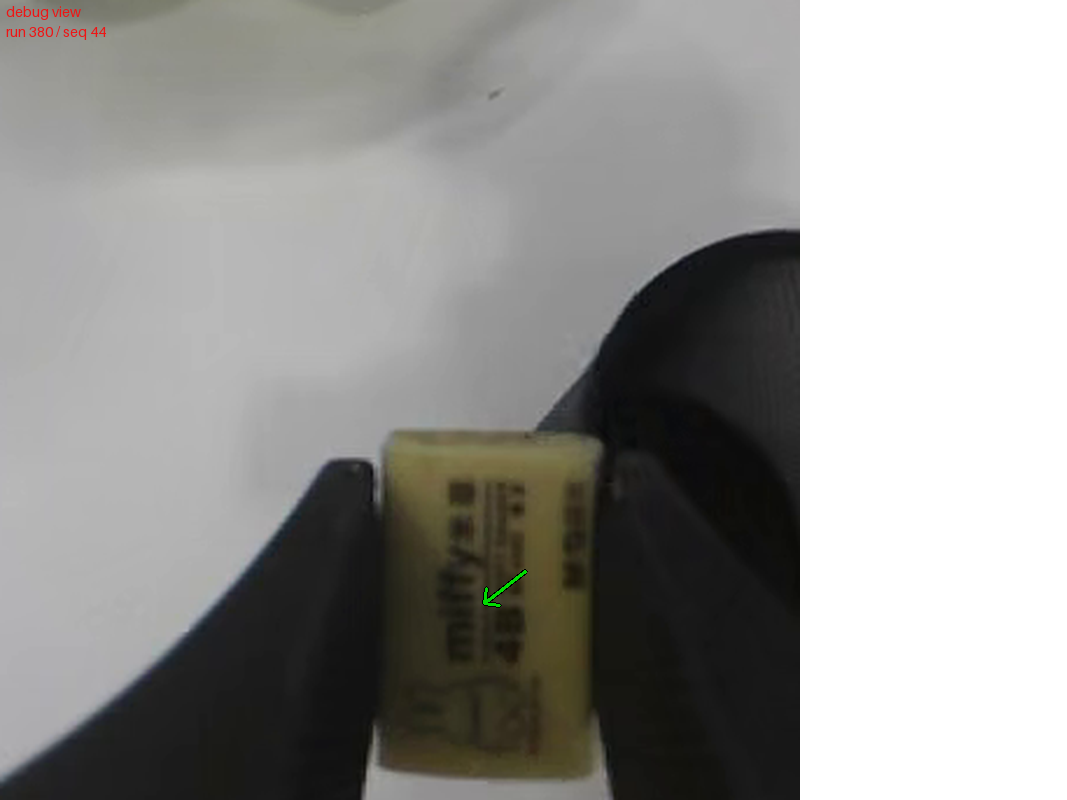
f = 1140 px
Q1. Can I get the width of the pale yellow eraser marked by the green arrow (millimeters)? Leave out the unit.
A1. 20

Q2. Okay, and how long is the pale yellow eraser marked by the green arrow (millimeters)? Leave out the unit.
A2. 33

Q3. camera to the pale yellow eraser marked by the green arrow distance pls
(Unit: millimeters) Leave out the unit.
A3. 111

